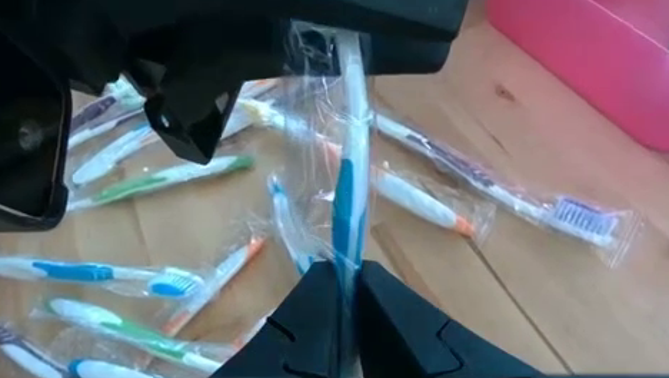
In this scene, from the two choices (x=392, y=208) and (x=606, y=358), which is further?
(x=392, y=208)

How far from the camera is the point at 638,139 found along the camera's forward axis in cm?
27.9

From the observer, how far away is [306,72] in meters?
0.115

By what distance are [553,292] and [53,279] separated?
11.77 inches

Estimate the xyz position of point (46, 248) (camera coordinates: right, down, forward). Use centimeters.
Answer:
(-19.9, 4.1, 31.0)

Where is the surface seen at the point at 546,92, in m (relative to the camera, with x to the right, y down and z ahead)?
(0.138, -0.063, 0.314)

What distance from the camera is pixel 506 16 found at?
335 mm

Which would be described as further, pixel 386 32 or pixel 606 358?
pixel 606 358

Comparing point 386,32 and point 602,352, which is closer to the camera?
point 386,32

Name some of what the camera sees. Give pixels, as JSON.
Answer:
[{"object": "clear wrapper", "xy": [345, 189]}]

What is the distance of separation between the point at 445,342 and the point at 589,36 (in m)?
0.262

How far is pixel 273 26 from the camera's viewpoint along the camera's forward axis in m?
0.121

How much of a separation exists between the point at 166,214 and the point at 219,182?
0.041m

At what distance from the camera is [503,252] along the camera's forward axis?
10.13 inches

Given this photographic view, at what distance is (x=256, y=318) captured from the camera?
256 mm

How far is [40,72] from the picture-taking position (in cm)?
11.9

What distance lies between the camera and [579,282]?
242 mm
